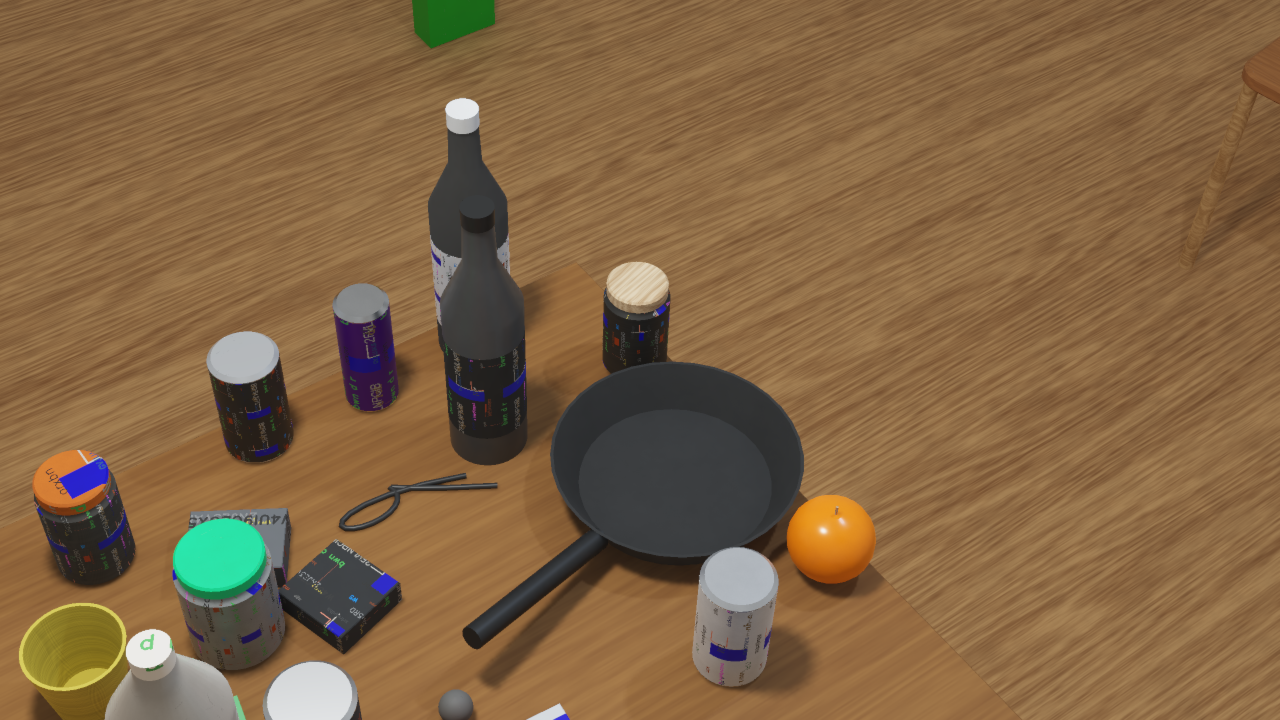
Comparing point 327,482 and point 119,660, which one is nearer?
point 119,660

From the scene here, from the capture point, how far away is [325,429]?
166.1 centimetres

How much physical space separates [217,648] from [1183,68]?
111.35 inches

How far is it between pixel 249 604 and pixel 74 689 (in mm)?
152

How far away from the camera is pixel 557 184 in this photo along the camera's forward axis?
10.912 feet

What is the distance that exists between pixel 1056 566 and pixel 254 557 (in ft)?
5.453

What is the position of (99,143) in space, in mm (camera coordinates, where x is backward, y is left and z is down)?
(-3367, 1078, -432)

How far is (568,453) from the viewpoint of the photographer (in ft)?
5.312

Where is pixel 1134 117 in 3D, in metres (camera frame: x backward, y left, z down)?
(-3.527, -1.033, -0.507)

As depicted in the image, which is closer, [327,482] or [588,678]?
[588,678]

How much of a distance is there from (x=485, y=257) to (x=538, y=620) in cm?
32.9

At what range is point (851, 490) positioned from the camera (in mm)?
2822

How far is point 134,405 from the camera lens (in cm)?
290.0

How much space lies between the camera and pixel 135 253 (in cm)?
315.6

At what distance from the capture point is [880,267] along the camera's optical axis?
3.193 metres

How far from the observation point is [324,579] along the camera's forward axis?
59.31 inches

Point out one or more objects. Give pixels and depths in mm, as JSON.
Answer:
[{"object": "bottle", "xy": [484, 345], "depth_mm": 1513}]

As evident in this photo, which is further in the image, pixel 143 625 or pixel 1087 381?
pixel 1087 381
